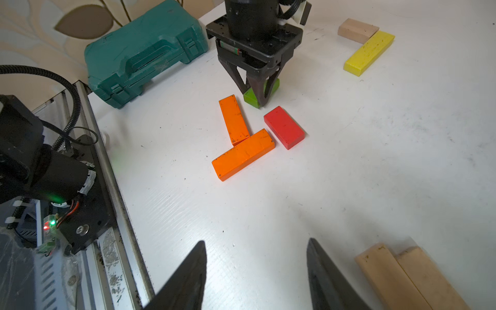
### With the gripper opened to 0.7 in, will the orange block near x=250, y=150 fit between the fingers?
no

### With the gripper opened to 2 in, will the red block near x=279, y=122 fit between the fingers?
yes

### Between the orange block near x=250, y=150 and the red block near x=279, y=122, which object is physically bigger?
the orange block

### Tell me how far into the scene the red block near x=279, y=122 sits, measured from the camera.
approx. 9.9 in

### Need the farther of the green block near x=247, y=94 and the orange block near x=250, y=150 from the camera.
the green block

